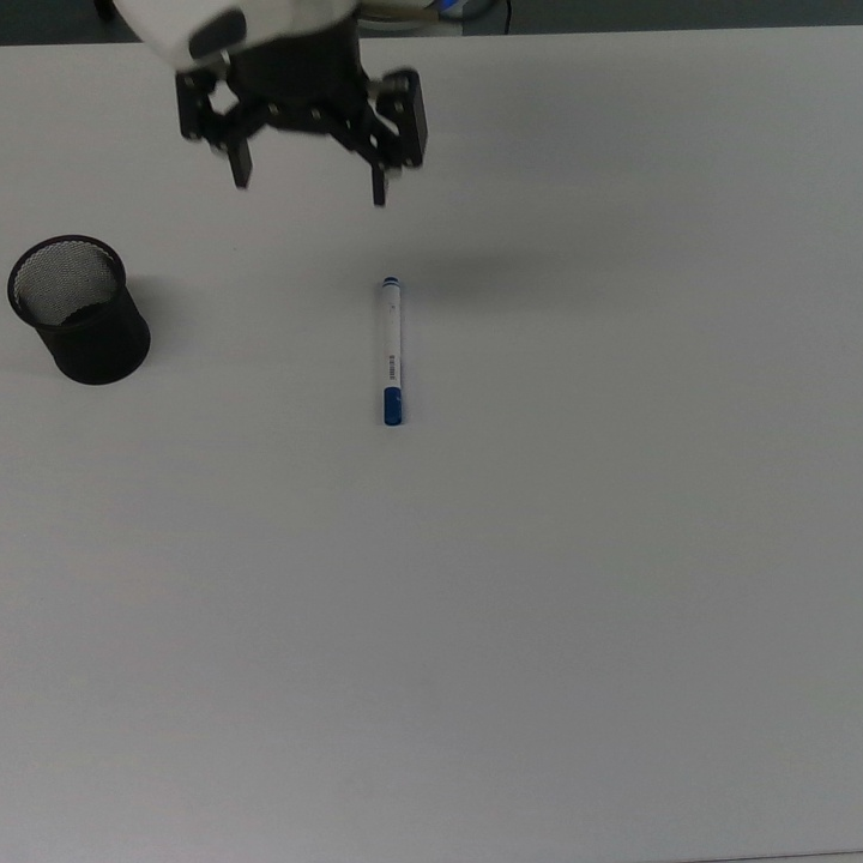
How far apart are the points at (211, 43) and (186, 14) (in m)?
0.022
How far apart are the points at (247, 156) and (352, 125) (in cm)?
8.7
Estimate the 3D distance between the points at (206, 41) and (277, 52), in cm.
5.0
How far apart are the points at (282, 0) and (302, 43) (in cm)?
3.8
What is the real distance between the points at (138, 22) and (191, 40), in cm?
2.6
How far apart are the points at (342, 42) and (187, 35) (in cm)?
9.6
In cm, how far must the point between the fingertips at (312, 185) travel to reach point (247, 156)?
4.6
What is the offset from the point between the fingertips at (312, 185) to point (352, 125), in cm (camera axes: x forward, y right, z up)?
-5.4, 3.4, 2.5
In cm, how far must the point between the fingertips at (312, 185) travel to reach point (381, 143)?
6.9
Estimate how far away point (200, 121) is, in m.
0.656
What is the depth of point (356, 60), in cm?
61.0
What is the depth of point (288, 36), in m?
0.559
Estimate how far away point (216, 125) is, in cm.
66.9
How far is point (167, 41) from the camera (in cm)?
51.2
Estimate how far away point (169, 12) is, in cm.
51.0
